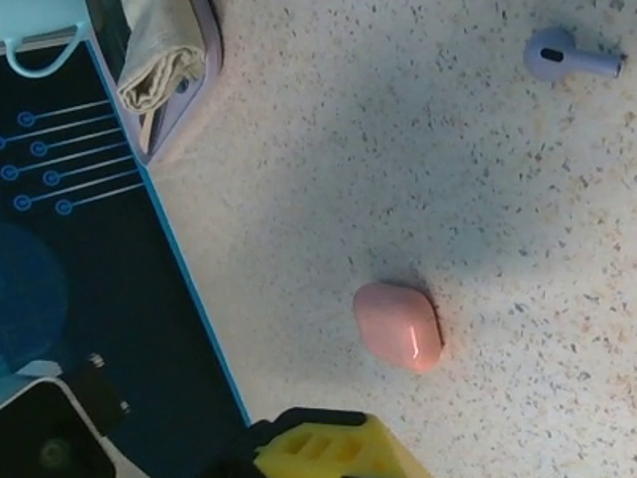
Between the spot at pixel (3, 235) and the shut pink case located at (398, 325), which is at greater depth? the spot at pixel (3, 235)
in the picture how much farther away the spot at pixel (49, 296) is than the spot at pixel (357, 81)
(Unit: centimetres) about 44.1 centimeters
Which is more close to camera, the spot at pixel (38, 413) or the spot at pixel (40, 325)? the spot at pixel (38, 413)
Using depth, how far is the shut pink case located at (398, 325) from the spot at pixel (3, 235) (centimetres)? about 59.0 centimeters
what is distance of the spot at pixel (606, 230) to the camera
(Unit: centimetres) about 20.2 centimeters
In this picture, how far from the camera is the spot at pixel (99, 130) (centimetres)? about 80.5 centimeters
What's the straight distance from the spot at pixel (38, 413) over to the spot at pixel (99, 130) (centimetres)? about 68.6 centimeters
